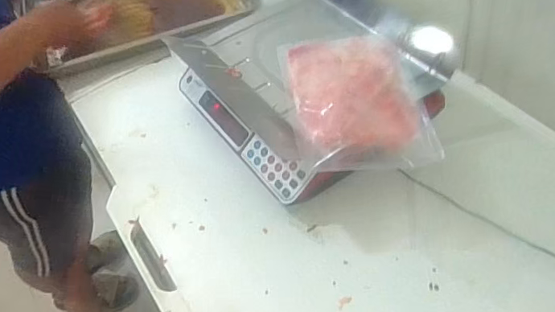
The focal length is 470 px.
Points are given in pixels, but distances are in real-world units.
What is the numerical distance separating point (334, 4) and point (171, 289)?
0.570 m

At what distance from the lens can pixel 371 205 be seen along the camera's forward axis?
0.708m

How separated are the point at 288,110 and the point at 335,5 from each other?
0.936ft

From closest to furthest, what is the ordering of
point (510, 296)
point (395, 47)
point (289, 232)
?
point (510, 296), point (289, 232), point (395, 47)

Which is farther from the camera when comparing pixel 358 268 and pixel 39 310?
pixel 39 310

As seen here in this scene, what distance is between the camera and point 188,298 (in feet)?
2.117

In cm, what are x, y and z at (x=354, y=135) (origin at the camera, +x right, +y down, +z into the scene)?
(10.6, -2.8, 64.1)

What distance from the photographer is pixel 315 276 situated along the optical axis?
25.46 inches

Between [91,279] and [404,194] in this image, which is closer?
[404,194]

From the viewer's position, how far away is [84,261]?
159.1 centimetres

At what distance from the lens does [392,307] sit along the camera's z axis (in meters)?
0.613

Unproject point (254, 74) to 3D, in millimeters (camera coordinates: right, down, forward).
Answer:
(-37, -132, 751)

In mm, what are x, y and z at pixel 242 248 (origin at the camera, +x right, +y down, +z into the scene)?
(-51, 134, 679)

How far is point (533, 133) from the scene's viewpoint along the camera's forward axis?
0.748 meters

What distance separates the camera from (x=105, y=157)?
81.5 centimetres

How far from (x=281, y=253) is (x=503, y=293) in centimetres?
29.8

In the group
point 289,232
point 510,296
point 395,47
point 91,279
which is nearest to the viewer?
point 510,296

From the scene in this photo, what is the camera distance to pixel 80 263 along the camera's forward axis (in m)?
1.587

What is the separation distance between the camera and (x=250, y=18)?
2.899 ft

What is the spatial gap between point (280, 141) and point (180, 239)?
208 mm

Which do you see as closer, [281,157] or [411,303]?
[411,303]

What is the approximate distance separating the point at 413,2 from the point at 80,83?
0.708 meters

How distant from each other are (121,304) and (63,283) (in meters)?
0.204
